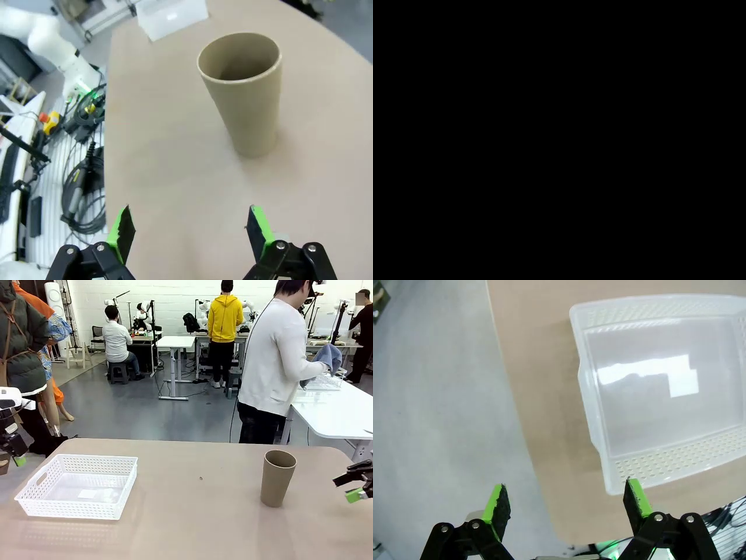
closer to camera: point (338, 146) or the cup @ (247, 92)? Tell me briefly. The cup @ (247, 92) is closer to the camera.
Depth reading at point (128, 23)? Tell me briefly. 0.78 meters.
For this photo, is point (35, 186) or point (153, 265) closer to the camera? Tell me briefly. Point (153, 265), I think.
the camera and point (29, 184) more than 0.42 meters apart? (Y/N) Y
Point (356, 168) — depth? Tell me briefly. 0.23 meters from the camera.
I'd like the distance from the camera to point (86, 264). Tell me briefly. Close to 0.08 meters.
